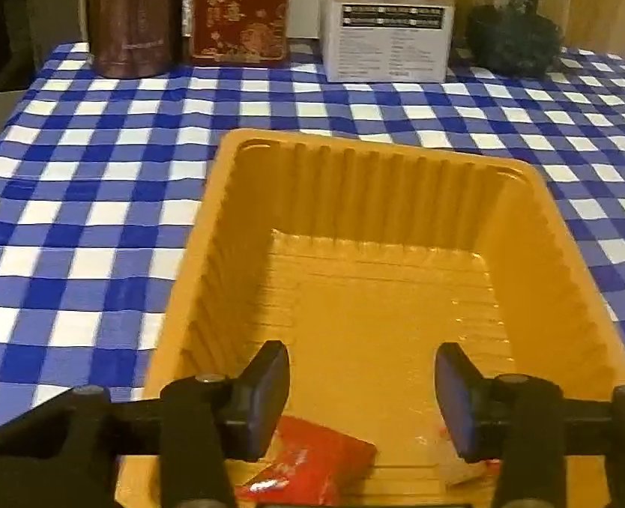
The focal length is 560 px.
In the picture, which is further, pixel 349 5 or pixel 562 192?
pixel 349 5

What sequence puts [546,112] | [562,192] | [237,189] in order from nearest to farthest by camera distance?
1. [237,189]
2. [562,192]
3. [546,112]

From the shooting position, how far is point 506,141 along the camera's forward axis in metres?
0.512

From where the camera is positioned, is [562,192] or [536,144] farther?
[536,144]

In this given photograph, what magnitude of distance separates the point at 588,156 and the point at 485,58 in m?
0.211

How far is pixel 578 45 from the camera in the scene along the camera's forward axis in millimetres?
744

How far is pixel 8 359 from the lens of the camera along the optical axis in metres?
0.283

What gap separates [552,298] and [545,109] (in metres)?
0.362

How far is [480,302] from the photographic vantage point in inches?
13.88

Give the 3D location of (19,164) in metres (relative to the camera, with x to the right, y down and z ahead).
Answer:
(-0.251, -0.072, 0.426)

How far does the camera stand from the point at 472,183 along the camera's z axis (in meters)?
0.368

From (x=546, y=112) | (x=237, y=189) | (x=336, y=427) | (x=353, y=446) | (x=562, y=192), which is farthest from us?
(x=546, y=112)

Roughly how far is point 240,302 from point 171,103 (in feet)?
0.961

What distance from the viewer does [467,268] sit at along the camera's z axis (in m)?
0.377

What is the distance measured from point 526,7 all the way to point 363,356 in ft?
1.574

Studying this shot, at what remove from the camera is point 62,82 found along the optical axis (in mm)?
550

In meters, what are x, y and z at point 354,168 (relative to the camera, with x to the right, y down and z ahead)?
(0.028, -0.057, 0.366)

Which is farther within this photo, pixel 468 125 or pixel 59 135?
pixel 468 125

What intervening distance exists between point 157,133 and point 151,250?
0.525 ft

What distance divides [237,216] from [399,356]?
0.406 feet

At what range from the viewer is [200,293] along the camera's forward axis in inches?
10.00

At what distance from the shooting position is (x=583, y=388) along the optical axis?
9.72 inches

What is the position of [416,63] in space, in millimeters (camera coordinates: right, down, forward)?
(112, -210, 584)
